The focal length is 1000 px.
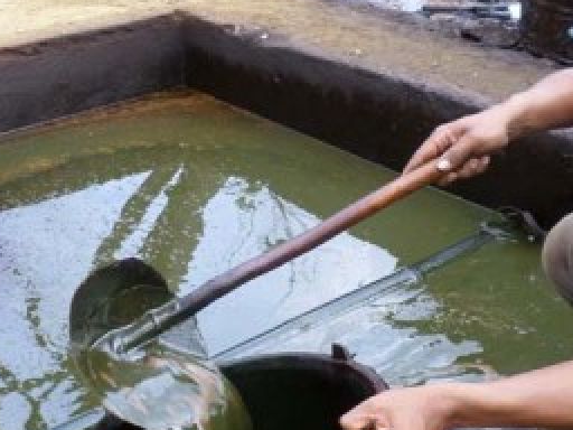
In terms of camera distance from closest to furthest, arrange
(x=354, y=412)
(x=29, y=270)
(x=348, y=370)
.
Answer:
(x=354, y=412), (x=348, y=370), (x=29, y=270)

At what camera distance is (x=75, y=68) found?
508cm

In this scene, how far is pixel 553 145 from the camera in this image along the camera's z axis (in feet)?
12.4

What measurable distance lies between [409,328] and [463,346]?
20cm

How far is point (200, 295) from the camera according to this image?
200 cm

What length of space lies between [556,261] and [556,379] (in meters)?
0.79

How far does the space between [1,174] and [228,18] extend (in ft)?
4.75

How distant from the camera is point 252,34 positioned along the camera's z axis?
4.96 m

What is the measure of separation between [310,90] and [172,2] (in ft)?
4.30

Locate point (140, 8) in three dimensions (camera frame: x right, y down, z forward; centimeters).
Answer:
(-81, -115, 546)

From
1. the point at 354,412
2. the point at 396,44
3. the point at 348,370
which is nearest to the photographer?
the point at 354,412

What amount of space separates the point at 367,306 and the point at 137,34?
7.94ft

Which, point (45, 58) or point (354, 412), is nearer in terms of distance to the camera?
point (354, 412)

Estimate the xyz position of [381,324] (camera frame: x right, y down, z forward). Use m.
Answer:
(0.32, 0.36, 3.38)

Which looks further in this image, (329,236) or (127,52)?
(127,52)

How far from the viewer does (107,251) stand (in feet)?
12.9

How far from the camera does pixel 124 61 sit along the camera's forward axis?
525 centimetres

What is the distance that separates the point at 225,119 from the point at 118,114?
0.58 metres

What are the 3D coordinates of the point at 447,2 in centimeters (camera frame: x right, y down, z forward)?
(91, -120, 563)

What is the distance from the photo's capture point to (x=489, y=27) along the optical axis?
507 centimetres

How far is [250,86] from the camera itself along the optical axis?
509cm

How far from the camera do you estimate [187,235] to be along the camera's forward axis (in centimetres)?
405

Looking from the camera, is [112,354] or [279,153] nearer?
[112,354]
